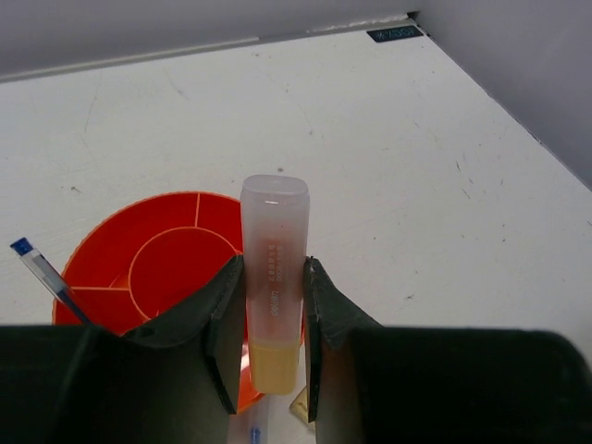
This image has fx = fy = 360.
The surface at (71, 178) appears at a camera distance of 347 mm.
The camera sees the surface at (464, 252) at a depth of 389 mm.
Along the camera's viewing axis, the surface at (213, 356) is 80 mm out.
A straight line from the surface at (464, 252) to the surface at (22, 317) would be 412 mm long.
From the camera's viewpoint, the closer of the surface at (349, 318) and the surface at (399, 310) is the surface at (349, 318).
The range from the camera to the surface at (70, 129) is 377 mm.
